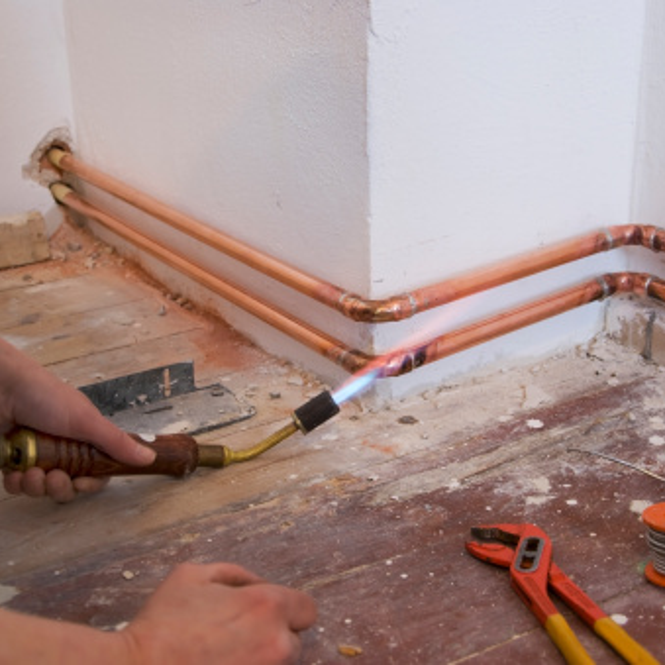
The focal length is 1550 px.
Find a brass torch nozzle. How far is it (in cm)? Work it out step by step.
Position in the image: (295, 424)
Endpoints: (199, 465), (338, 405)
Size in pixels = √((338 - 199)² + (465 - 405)²) = 151 px
Real size ≈ 11.0 cm
Depth = focal length · real size / size in pixels = 1550 · 11.0 / 151 = 112.9 cm
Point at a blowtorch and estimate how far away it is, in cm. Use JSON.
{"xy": [99, 461], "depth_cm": 105.3}
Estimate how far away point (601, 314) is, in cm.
136.0
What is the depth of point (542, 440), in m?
1.18
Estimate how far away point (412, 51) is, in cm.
113.8
